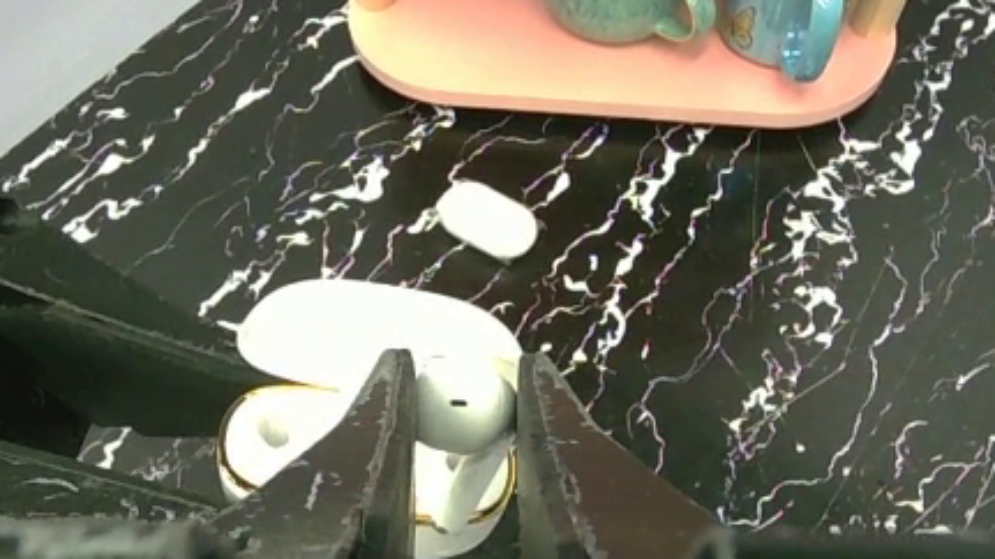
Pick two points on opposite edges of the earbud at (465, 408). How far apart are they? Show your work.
Real span ~ 1.6 cm
Edge pixels: (465, 359), (465, 453)
Apparent span = 453 - 359 = 94 px
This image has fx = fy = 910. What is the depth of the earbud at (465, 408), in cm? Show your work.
Distance = focal length * real span / apparent span = 910 * 1.6 / 94 = 15.5 cm
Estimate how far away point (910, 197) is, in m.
0.595
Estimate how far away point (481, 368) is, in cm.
14.7
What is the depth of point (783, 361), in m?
0.536
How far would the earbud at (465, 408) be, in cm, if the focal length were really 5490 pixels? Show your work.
Distance = focal length * real span / apparent span = 5490 * 1.6 / 94 = 93.4 cm
